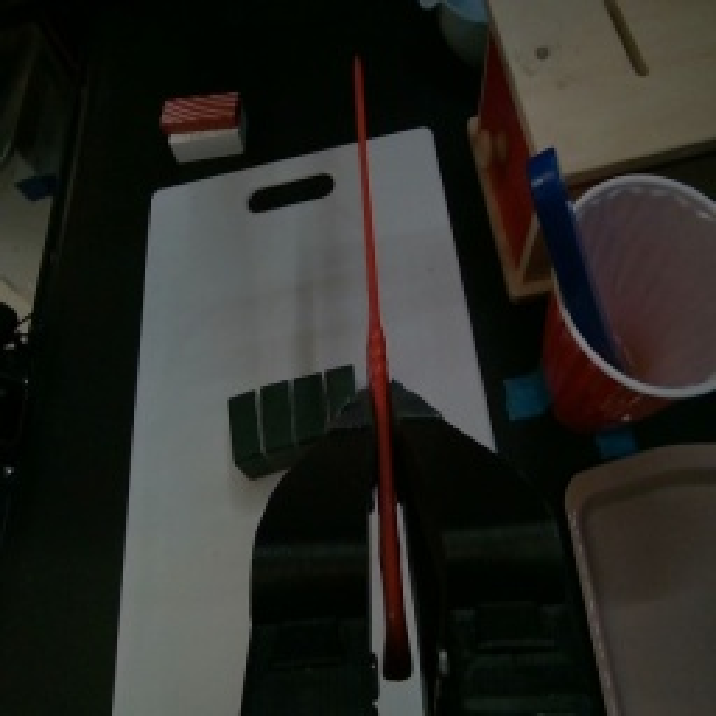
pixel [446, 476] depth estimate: 3.5 inches
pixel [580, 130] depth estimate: 10.2 inches
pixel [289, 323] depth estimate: 14.4 inches
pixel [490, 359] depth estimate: 13.2 inches
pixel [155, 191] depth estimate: 17.2 inches
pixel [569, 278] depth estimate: 8.4 inches
